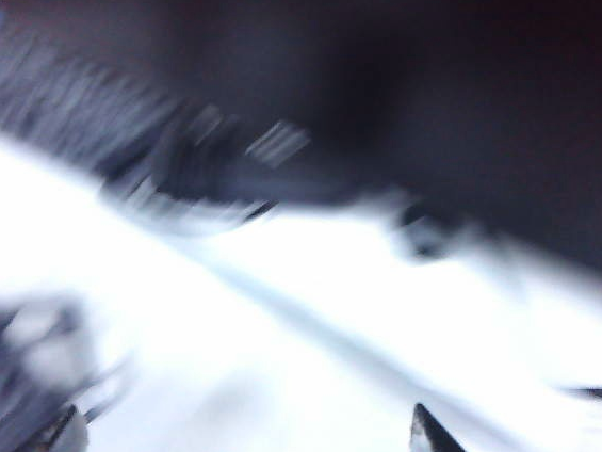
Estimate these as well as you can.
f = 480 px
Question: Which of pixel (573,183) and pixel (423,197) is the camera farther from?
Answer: pixel (423,197)

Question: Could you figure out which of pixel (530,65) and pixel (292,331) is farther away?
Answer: pixel (292,331)

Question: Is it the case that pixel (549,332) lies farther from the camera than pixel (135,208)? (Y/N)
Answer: N

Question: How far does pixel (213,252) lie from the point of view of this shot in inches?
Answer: approximately 13 in

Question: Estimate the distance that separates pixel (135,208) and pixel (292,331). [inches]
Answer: approximately 6 in

